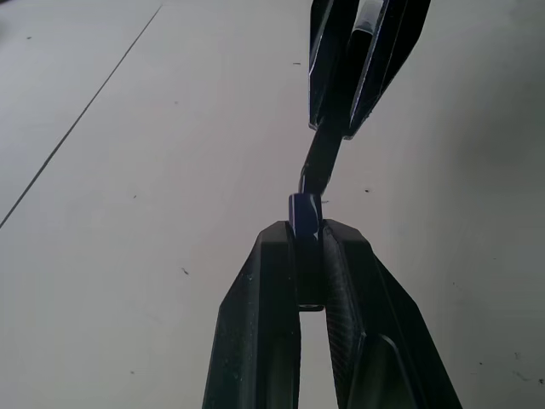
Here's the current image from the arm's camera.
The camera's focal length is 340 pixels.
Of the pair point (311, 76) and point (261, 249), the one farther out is point (311, 76).
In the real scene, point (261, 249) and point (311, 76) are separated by 6.1cm, point to point.
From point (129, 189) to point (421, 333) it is 16.1cm.
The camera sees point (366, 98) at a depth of 10.3cm.
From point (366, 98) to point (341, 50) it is 1.8cm.
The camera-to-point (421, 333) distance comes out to 6.2cm.
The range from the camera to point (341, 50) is 10.6cm.
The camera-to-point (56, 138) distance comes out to 20.9cm.
